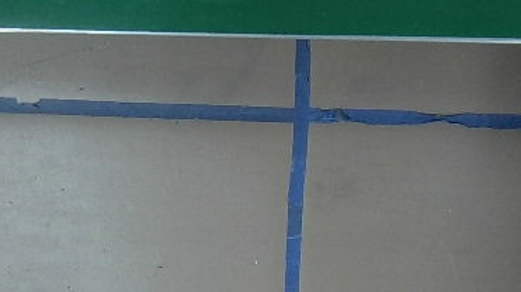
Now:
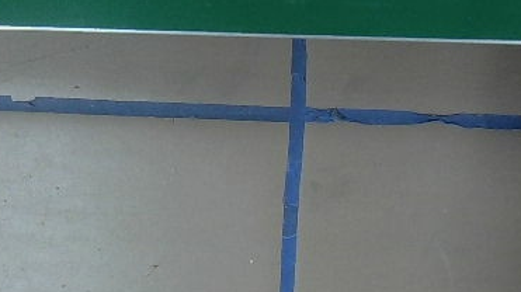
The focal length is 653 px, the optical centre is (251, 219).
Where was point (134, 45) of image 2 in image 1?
[138, 47]
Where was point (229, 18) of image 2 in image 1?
[233, 19]
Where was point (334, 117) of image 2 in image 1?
[338, 117]
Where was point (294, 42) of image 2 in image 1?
[298, 43]
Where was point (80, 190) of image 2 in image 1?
[85, 191]
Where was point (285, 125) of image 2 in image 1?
[290, 126]
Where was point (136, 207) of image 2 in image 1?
[141, 208]
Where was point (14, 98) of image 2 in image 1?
[19, 100]
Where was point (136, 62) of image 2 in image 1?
[141, 63]
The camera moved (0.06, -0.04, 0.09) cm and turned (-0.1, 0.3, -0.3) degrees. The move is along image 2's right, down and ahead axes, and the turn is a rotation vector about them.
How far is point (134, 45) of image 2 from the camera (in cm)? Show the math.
Match in image 1: (138, 47)
Lens distortion: small
Without the rotation = (138, 47) rotated by (0.1, -0.3, 0.3) degrees = (135, 45)
Shift in x = 135 - 134 = 1 px, too small to triangulate
Depth: about 43.0 cm
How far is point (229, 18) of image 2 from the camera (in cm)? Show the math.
Match in image 1: (233, 19)
Lens distortion: small
Without the rotation = (233, 19) rotated by (0.1, -0.3, 0.3) degrees = (231, 18)
Shift in x = 231 - 229 = 2 px, too small to triangulate
Depth: about 35.1 cm
